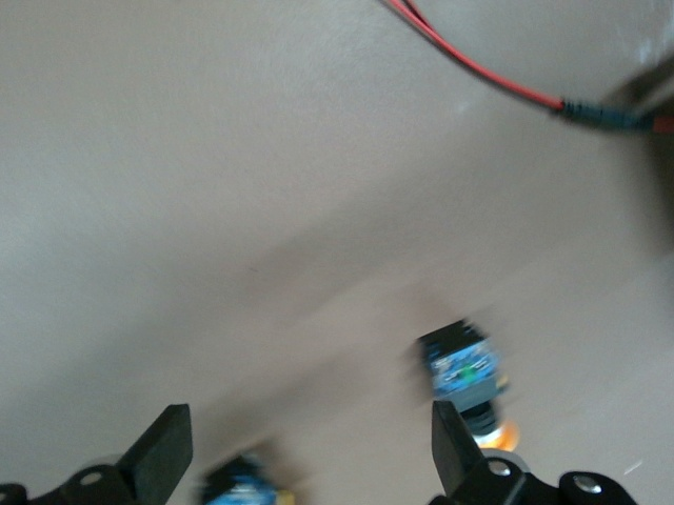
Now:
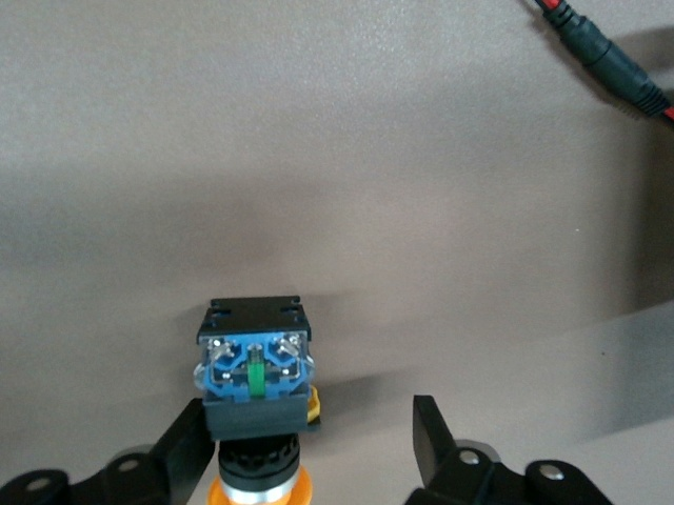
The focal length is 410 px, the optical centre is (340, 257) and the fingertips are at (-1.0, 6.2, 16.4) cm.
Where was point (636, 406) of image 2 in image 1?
out of view
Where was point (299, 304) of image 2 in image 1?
[468, 324]
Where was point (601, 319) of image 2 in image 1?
[657, 259]
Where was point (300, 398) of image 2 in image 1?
[492, 378]
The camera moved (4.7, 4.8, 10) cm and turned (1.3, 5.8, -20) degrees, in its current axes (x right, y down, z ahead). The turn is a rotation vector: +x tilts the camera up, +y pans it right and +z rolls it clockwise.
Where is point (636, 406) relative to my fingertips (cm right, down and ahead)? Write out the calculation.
Match in image 1: out of view, so can't triangulate
Depth: about 21.0 cm
Right of the camera: about 15.4 cm
Down from the camera: about 7.8 cm
From the fingertips = (right, down, depth) - fingertips = (15.4, 7.8, 21.0) - (-1.0, 6.2, 16.4) = (16.4, 1.6, 4.6) cm
Is that point where the fingertips would close? no
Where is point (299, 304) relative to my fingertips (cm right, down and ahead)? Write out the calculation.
Match in image 1: (468, 324)
Lens distortion: small
With the camera's turn undone = (468, 324) rotated by (-1.3, -5.8, 20) degrees = (394, 364)
Shift in x = 394 - 299 = 95 px
Pixels from centre = 394 - 340 = 54 px
Depth = (focal length * move right - pixels from centre * move ahead) / shift = (410 * 4.7 - 54 * 10) / 95 = (1927 - 540) / 95 = 1387 / 95 = 14.6 cm
Right of the camera = (x - centre x) * depth / focal length = (299 - 340) * 14.6 / 410 = -1.5 cm
Down from the camera = (y - centre y) * depth / focal length = (304 - 257) * 14.6 / 410 = 1.7 cm
From the fingertips = (right, down, depth) - fingertips = (-1.5, 1.7, 14.6) - (-1.0, 6.2, 16.4) = (-0.5, -4.5, -1.8) cm
Is that point where the fingertips would close? no
